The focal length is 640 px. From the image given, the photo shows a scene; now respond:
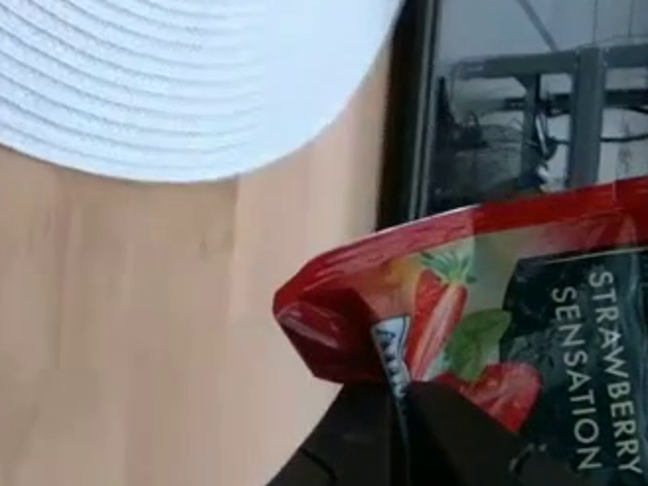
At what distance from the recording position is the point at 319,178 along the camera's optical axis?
29.4 cm

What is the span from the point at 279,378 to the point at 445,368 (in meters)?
0.182

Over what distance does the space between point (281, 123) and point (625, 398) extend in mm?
188

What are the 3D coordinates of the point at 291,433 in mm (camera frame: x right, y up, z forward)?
(-15, -88, 288)

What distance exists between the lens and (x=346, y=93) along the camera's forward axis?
0.303 m

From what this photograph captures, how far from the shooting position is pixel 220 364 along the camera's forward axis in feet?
0.798

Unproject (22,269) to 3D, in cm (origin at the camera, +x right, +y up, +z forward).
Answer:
(-8.2, -0.7, 17.3)

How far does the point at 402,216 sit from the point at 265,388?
0.121m

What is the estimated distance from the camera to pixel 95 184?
19.2cm

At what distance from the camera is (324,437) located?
7.6 cm

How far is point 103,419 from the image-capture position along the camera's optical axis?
0.198m

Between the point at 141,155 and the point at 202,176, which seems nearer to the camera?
the point at 141,155

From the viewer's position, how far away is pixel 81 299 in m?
0.190

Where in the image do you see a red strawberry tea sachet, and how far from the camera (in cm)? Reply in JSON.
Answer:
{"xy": [564, 354], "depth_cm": 10.4}

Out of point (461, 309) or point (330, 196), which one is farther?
point (330, 196)

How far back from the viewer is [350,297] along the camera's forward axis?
97mm

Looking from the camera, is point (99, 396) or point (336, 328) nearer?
point (336, 328)
